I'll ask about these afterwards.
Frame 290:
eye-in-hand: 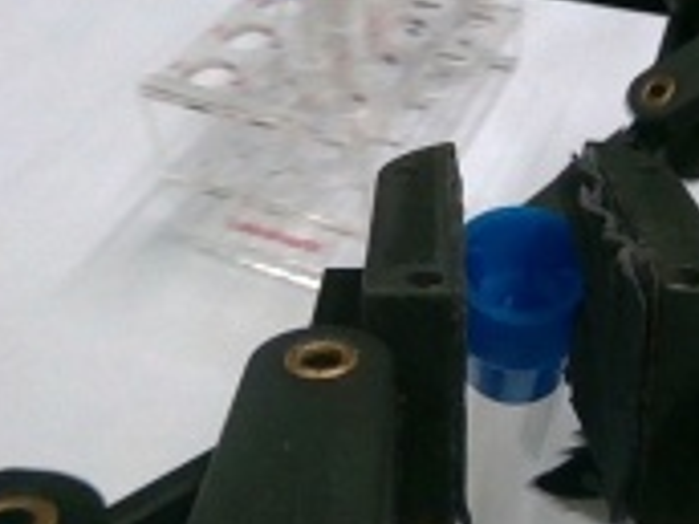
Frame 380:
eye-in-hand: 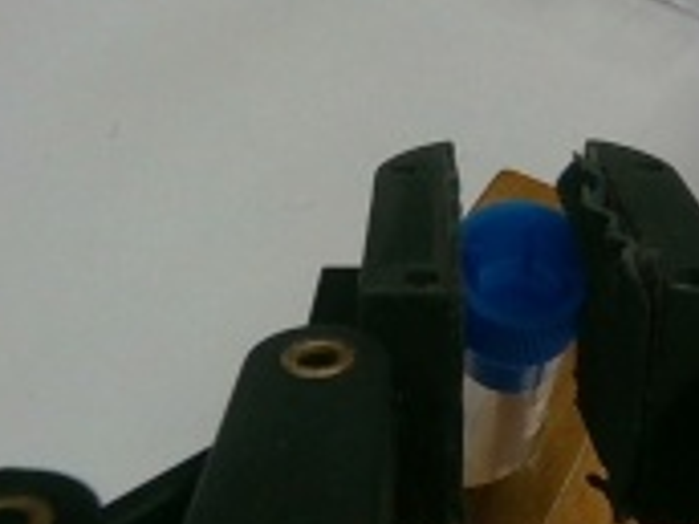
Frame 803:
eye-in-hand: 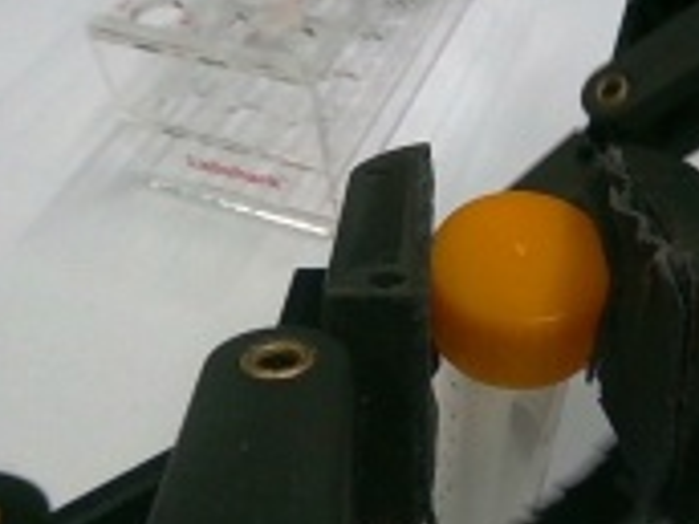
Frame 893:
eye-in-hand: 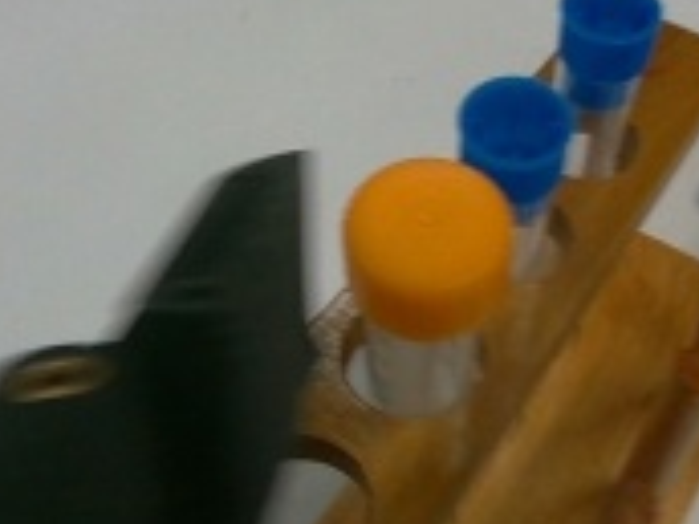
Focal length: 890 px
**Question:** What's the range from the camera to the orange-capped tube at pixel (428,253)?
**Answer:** 10.3 centimetres.

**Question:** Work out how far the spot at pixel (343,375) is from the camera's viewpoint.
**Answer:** 13.9 centimetres.

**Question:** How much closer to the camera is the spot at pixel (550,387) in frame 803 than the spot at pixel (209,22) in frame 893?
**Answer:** 23.9 centimetres.

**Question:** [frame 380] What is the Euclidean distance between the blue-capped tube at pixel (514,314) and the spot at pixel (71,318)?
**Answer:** 18.4 centimetres.

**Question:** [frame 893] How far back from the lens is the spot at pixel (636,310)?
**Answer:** 22.7 centimetres.

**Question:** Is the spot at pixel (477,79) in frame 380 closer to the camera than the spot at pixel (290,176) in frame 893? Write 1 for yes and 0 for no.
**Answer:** 0

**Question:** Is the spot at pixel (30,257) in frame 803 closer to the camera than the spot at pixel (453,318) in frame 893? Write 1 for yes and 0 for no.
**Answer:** 0

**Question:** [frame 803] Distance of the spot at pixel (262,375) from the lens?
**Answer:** 7.0 centimetres.

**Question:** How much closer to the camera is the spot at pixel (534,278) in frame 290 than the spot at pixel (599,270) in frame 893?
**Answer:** 6.2 centimetres.

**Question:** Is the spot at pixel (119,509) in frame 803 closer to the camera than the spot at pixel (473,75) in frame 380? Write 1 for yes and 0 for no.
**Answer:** 1

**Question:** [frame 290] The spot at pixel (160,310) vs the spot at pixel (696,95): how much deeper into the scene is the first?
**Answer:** 18.3 centimetres.

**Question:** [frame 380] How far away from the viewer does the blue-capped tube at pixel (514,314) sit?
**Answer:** 8.7 centimetres.

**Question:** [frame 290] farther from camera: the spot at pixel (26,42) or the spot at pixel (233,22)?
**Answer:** The spot at pixel (26,42).

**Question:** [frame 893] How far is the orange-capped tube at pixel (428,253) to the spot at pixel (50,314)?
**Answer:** 17.7 centimetres.

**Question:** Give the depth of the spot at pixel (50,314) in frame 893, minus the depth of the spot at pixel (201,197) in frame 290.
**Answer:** -9.8 centimetres.

